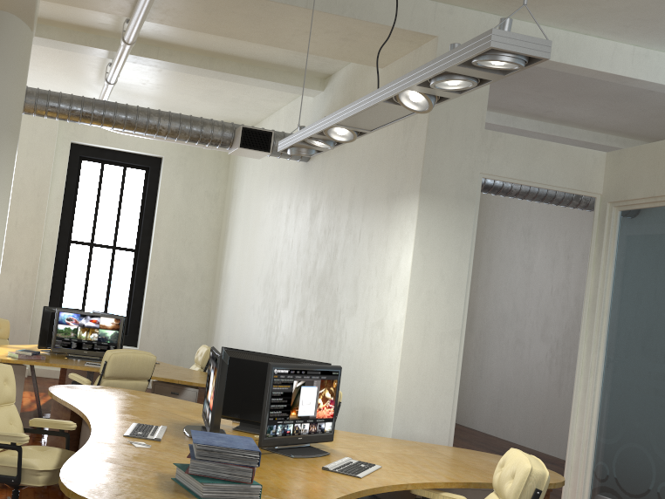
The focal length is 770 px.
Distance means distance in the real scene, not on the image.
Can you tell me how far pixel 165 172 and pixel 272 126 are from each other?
103 inches

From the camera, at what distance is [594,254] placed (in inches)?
299

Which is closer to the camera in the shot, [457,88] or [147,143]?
[457,88]

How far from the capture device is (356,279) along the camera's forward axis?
7.86 meters

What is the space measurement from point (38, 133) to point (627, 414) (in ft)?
30.4

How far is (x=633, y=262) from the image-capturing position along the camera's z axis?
23.8ft

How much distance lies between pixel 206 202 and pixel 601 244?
24.0 ft

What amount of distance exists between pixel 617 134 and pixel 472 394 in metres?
5.29

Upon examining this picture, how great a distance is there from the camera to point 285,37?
730cm

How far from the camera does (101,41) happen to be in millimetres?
8513

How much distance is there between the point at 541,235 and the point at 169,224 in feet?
19.7

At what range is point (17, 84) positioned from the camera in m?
6.00

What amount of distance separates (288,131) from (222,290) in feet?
10.7

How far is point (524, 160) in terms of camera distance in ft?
24.1

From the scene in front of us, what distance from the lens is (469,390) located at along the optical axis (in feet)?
47.0

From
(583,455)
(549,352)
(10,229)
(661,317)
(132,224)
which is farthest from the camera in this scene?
(132,224)

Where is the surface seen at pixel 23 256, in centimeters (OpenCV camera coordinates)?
(-493, 10, 1180)

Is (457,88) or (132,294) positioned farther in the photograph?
(132,294)

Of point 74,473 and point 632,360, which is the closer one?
point 74,473

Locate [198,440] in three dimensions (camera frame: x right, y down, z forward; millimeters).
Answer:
(-608, 878, 3486)

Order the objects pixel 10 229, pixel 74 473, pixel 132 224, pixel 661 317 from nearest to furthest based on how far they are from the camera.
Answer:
pixel 74 473 < pixel 661 317 < pixel 10 229 < pixel 132 224

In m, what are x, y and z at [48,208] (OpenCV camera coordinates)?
(-4.65, -0.70, 12.20)

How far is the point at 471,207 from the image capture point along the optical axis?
280 inches
